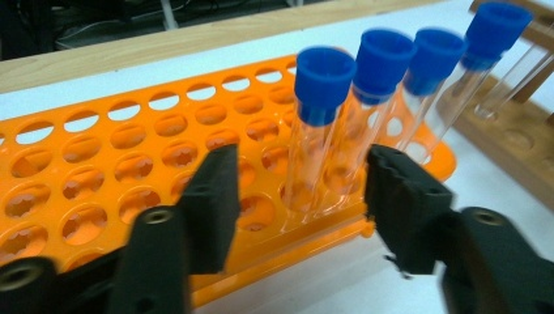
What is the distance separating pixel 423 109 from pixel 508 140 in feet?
0.473

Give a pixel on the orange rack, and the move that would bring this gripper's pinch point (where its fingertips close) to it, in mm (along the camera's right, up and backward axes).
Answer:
(98,182), offset (-96, -5, -23)

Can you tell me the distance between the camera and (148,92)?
0.172 meters

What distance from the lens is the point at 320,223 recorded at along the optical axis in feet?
0.403

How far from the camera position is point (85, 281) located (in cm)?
6.2

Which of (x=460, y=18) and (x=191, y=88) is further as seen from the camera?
(x=460, y=18)

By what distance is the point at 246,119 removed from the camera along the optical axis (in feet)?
0.525

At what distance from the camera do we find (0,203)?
0.124m

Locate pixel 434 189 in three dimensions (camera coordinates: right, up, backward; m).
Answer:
(0.041, -0.008, -0.073)

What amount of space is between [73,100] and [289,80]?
0.612ft

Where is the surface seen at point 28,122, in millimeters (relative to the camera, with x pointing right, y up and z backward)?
(-137, 19, -155)

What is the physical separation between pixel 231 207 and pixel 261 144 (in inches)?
2.54

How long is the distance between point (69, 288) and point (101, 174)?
0.089m

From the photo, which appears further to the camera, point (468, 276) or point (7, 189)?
point (7, 189)

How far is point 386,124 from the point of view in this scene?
0.116 metres

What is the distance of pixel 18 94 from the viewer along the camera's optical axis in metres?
0.239

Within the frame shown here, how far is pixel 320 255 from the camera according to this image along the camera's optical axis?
161mm

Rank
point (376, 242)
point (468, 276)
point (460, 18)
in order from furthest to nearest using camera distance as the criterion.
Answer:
point (460, 18) > point (376, 242) > point (468, 276)
